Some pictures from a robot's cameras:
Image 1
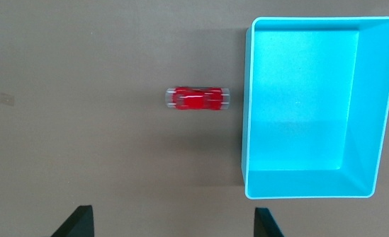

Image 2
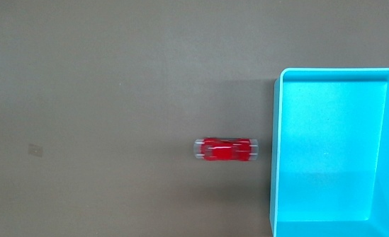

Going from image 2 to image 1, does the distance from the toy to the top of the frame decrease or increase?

Decrease.

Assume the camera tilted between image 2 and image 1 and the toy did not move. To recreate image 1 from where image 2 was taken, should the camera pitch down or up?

Down.

